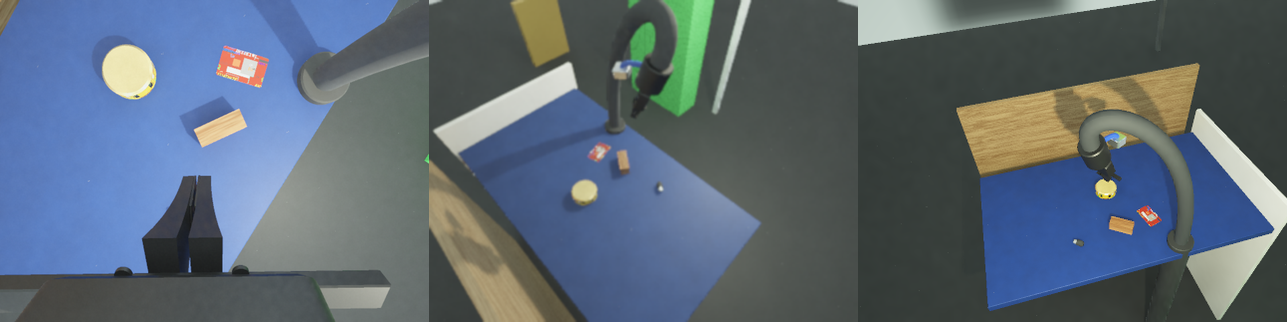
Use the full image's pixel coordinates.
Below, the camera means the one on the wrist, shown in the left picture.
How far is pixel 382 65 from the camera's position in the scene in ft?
0.812

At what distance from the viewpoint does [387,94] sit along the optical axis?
1.252 m

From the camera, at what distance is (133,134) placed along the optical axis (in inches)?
16.33

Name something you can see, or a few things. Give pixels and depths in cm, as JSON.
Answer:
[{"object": "card", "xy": [241, 66], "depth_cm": 41.0}, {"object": "can", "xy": [129, 72], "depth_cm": 37.3}, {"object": "block", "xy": [220, 127], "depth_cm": 38.1}]

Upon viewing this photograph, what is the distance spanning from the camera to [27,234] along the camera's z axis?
0.423m

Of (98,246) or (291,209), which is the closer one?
(98,246)

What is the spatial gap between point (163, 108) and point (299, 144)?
26.1 cm

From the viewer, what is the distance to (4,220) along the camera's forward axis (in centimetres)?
42.1

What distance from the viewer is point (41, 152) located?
16.29 inches

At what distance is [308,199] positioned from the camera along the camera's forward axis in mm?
1283

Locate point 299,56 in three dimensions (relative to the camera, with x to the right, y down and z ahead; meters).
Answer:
(0.156, -0.191, 0.411)

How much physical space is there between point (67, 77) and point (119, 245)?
0.326 metres

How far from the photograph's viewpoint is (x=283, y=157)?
1.388 ft

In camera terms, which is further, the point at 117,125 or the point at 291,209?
the point at 291,209

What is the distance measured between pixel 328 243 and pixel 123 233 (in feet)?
4.127

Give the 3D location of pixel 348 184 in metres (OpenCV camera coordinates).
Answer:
(0.765, 0.136, 1.282)

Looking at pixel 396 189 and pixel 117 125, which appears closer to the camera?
pixel 117 125

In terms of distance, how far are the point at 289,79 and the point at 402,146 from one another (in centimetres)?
126.8
